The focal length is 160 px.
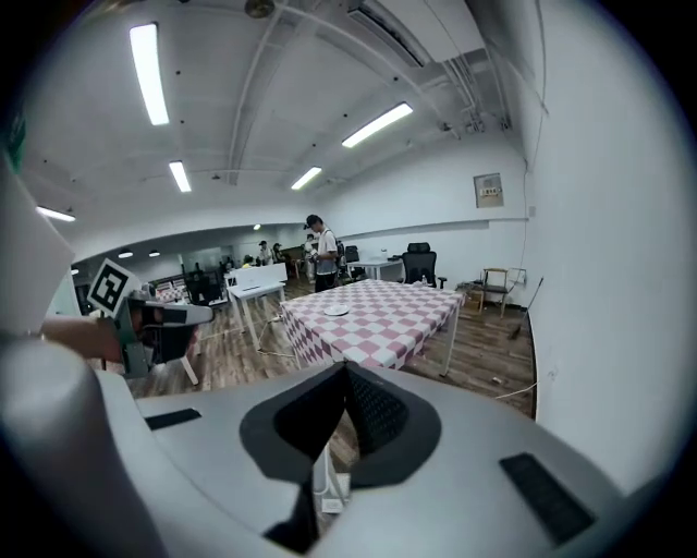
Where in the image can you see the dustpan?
(326, 474)

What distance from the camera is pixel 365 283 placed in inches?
61.95

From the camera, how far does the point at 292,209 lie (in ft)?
15.19

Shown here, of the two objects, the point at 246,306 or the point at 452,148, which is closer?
the point at 246,306

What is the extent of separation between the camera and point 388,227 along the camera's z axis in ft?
11.41

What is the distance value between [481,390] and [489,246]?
2.26m

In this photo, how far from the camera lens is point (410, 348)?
0.59 meters

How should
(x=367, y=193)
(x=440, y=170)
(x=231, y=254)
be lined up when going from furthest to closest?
(x=231, y=254), (x=367, y=193), (x=440, y=170)

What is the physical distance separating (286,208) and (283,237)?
1.33 meters

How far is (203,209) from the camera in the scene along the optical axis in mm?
3128

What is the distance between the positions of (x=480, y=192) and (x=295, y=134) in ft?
11.03

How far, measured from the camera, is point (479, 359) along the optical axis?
126.2cm

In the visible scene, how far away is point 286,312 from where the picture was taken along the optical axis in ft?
3.60

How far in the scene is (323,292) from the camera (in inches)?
55.61

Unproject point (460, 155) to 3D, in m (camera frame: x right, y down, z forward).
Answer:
(1.911, -2.179, 2.058)

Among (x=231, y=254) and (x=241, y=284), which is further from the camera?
(x=231, y=254)

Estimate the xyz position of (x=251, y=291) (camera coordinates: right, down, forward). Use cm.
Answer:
(-111.0, 9.7, 172.8)

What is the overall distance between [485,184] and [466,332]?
7.615ft
